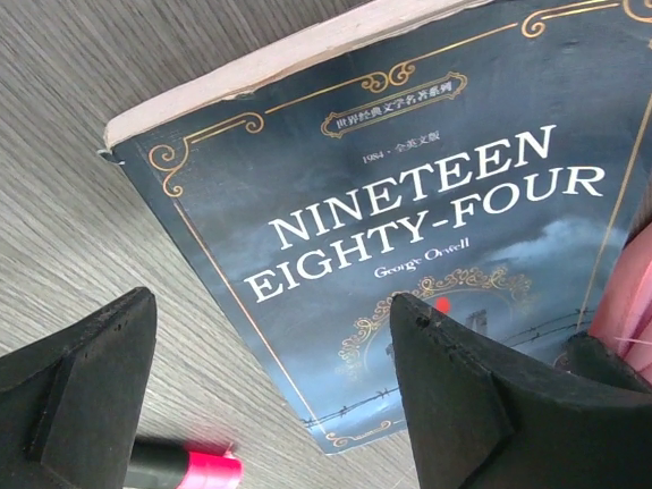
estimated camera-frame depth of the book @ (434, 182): 15.5 centimeters
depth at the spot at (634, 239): 23.3 centimeters
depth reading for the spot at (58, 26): 11.4 centimeters
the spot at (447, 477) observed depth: 10.2 centimeters
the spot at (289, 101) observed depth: 12.5 centimeters
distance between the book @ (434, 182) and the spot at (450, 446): 8.1 centimeters
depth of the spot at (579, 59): 13.5 centimeters
